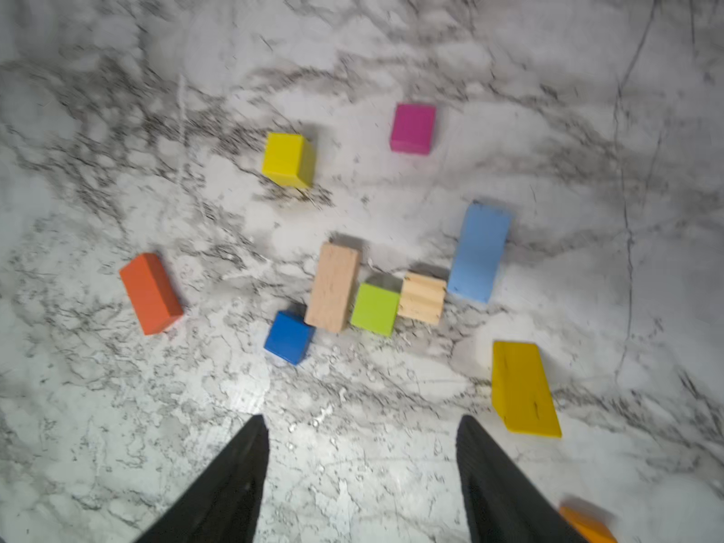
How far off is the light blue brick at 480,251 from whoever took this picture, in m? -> 0.206 metres.
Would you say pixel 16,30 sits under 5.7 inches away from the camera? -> No.
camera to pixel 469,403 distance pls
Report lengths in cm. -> 21.6 centimetres.
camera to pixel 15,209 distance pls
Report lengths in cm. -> 31.5 centimetres.
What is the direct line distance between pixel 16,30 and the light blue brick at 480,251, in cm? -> 53.6 centimetres.
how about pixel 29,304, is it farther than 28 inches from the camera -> No.
